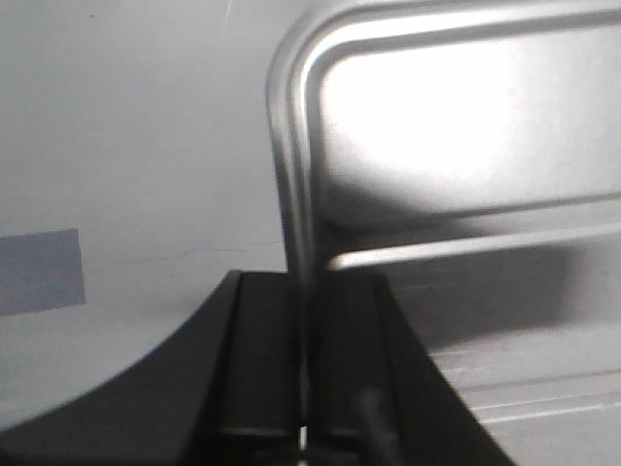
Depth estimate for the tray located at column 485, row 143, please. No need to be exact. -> 12 cm
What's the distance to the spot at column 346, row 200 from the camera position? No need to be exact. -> 12 cm
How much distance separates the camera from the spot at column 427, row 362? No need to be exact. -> 9 cm
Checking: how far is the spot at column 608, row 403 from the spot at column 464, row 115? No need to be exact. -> 12 cm
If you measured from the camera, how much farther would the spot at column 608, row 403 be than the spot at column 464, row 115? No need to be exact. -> 7 cm
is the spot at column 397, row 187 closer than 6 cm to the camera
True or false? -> False
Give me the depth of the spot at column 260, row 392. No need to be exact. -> 8 cm
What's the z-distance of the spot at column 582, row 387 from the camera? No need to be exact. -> 15 cm
